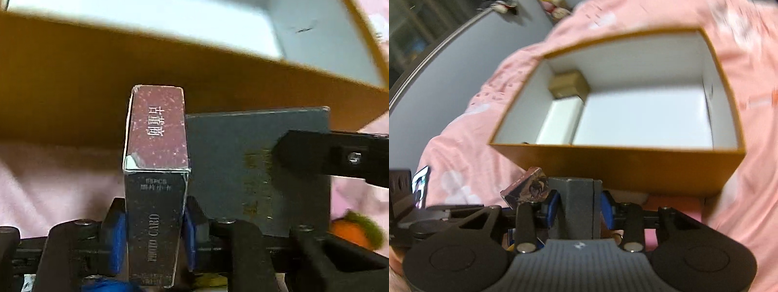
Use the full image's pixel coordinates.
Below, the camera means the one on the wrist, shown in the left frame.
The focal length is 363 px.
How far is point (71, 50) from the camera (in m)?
0.158
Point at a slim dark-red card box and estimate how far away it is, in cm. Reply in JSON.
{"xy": [156, 164], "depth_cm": 11.8}
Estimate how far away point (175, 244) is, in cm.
12.9
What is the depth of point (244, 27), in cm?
38.7
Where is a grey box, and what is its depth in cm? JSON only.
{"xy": [234, 164], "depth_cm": 17.4}
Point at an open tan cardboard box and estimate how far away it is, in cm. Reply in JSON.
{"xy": [107, 91], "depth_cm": 18.9}
